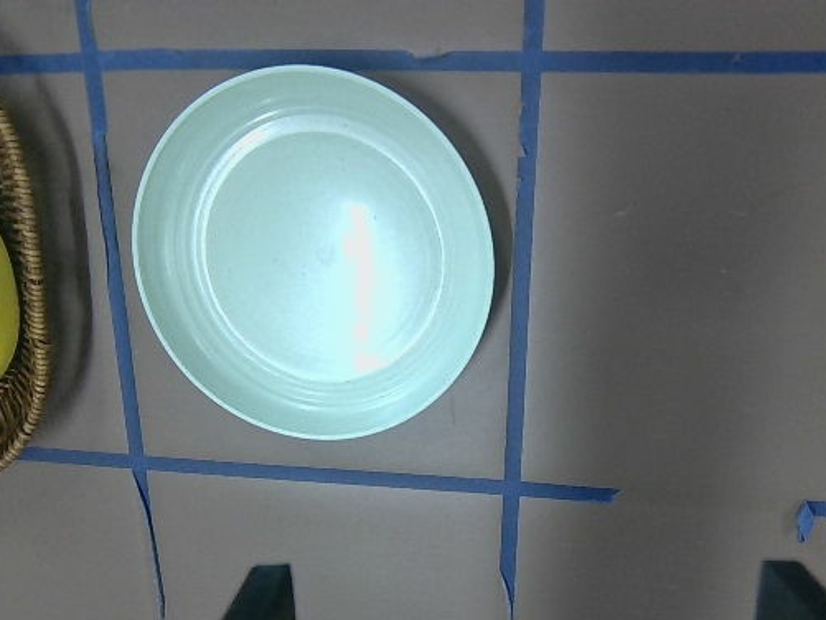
Measured from the camera, the plate at (314, 263) is 42.4 cm away.
The real width of the plate at (314, 263) is roughly 19.4 cm.
